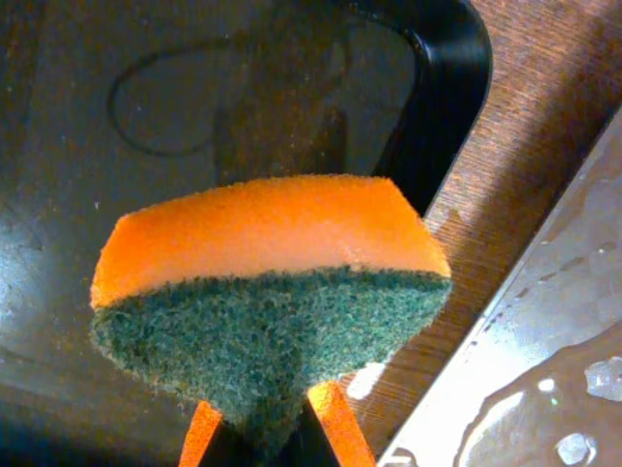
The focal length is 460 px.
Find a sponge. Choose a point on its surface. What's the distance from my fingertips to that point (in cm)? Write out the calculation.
Where the fingertips would meet: at (269, 413), depth ≈ 9.5 cm
Sponge: at (270, 280), depth ≈ 6.1 cm
Forward = object depth - fingertip depth = 6.1 - 9.5 = -3.4 cm
Right of the fingertips ≈ 0.1 cm
Down from the fingertips ≈ -3.0 cm
Total distance = √(forward² + right² + down²) = √((-3.4)² + 0.1² + (-3.0)²) = 4.5 cm
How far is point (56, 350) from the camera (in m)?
0.216
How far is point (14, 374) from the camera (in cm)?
22.3
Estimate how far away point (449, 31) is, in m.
0.135
